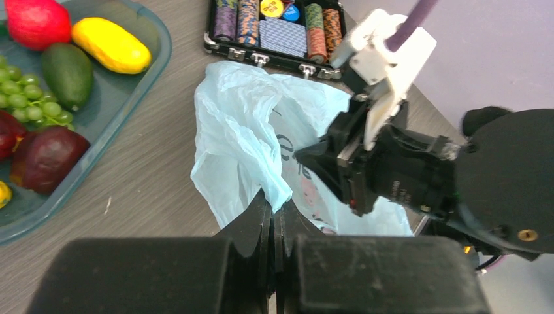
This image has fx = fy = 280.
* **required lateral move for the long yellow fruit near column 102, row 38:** left
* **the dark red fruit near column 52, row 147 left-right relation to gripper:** left
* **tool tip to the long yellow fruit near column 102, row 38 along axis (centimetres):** 31
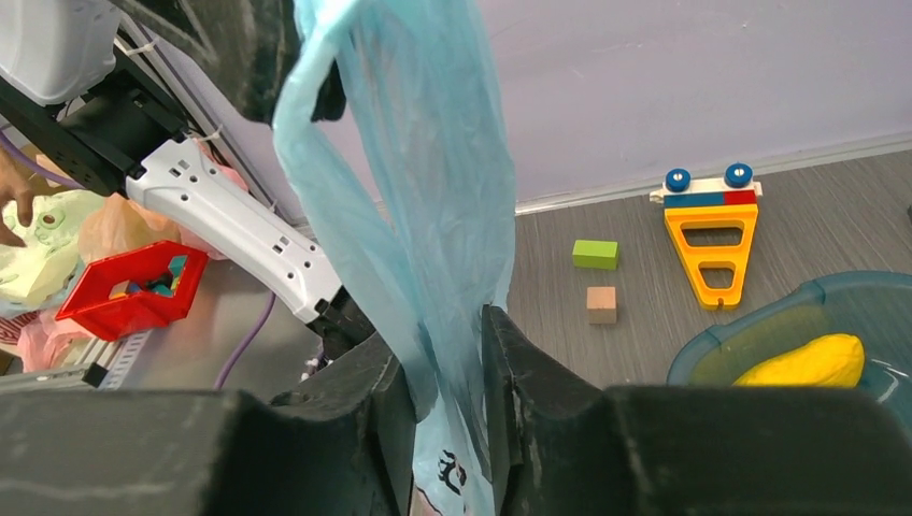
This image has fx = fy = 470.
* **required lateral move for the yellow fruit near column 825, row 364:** right
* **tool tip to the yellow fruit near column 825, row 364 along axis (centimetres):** 9
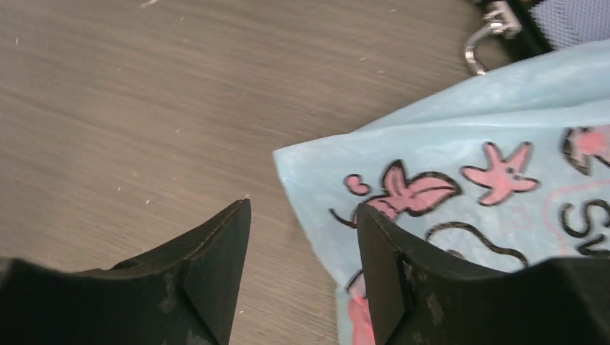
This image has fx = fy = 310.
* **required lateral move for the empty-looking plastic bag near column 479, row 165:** right
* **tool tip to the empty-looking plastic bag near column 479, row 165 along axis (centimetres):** 8
